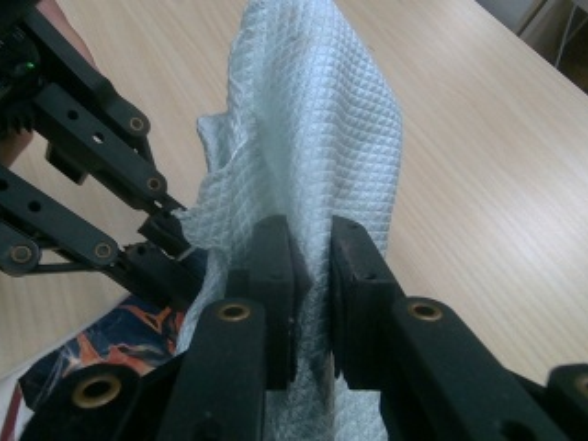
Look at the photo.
Compared with pixel (554, 254), is pixel (517, 43) closer to the camera? Write 1 for yes and 0 for no.
0
Give me the depth of pixel (294, 197). [cm]
9.6 centimeters
Any idea how far pixel (63, 35) is from pixel (517, 43) (cm)?
48.7 centimeters
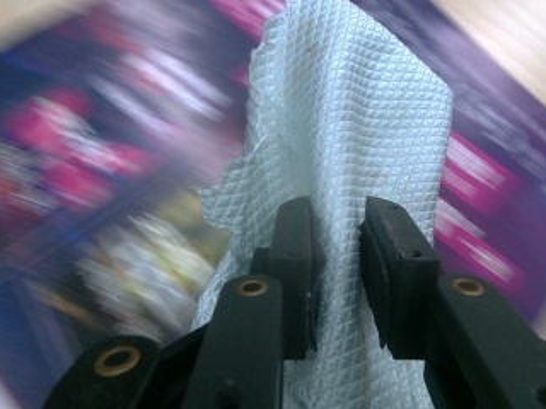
Compared with pixel (268, 288), is pixel (162, 288) closer to the camera? Write 1 for yes and 0 for no.
0
Give me the depth of pixel (403, 36). [cm]
14.9 centimeters
Any idea how far pixel (162, 288) is from pixel (268, 288) (cm)?
5.1 centimeters
